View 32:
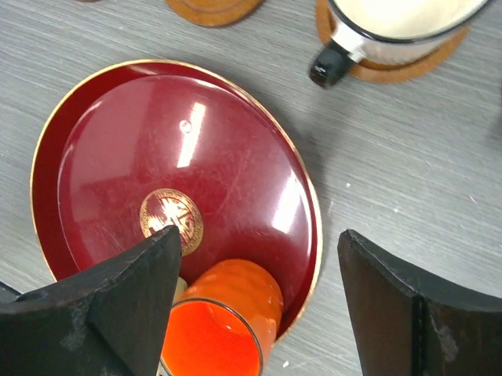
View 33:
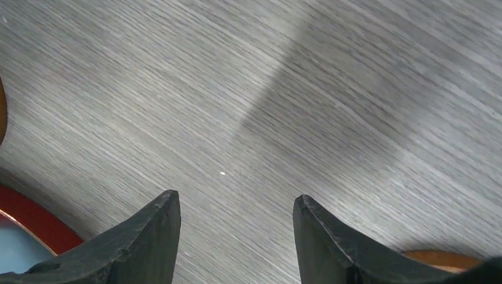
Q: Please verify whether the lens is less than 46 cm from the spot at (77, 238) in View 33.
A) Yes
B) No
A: A) Yes
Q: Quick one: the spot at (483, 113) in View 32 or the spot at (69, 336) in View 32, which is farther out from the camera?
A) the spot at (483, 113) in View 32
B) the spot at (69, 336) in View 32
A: A) the spot at (483, 113) in View 32
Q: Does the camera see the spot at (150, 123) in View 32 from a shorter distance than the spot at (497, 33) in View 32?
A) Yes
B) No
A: B) No
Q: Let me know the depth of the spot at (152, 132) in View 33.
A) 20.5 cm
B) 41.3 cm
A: A) 20.5 cm
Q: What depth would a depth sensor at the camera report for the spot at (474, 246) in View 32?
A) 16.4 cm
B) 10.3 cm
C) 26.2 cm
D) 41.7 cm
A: C) 26.2 cm
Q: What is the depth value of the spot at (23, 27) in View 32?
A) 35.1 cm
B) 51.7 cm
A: A) 35.1 cm
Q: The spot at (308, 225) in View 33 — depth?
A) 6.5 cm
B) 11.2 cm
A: B) 11.2 cm
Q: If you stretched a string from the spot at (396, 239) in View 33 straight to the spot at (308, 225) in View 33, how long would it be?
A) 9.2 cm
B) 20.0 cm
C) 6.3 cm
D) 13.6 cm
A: A) 9.2 cm
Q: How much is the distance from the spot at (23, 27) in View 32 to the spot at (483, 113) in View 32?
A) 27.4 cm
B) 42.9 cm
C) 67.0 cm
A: B) 42.9 cm
